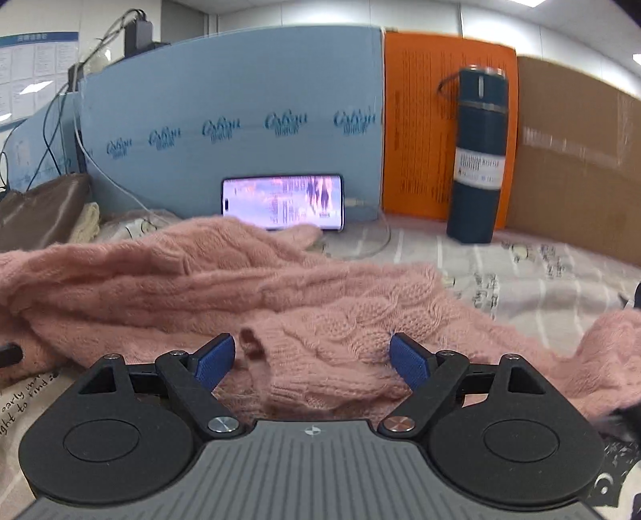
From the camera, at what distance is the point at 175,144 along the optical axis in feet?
1.187

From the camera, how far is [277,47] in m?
0.299

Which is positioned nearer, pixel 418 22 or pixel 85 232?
pixel 85 232

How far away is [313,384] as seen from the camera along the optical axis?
111mm

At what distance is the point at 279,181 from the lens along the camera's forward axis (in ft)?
1.237

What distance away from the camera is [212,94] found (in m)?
0.330

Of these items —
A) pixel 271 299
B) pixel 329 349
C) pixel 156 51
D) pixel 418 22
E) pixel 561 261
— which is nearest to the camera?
pixel 329 349

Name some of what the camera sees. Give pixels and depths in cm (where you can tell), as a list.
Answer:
- cardboard sheet [569,152]
- blue foam board [240,100]: 33.4 cm
- orange panel [420,120]: 36.6 cm
- lit phone [282,202]: 38.0 cm
- dark blue flask [478,160]: 29.0 cm

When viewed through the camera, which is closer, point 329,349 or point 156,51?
point 329,349

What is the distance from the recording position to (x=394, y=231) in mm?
372

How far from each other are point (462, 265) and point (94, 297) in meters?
0.323

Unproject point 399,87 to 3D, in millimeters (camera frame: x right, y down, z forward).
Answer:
(126, -253, 354)

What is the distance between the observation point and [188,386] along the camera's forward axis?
0.227 feet

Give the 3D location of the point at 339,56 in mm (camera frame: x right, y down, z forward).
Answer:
(37, -261, 303)

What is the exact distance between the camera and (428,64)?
32.0 centimetres

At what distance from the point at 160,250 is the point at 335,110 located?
11.50 inches

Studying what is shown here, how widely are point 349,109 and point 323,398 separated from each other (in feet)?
1.115

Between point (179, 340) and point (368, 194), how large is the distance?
317 millimetres
